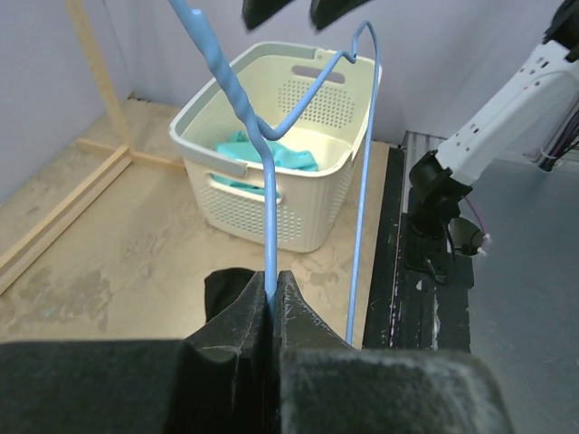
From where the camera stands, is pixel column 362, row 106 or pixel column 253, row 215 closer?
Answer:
Pixel column 253, row 215.
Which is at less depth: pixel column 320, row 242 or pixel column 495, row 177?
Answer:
Pixel column 320, row 242.
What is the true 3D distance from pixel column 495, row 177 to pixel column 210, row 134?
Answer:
About 23.5 inches.
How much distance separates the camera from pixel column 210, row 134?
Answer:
About 24.1 inches.
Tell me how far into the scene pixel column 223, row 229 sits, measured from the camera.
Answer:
About 24.2 inches.
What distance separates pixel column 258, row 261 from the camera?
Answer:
About 23.3 inches.
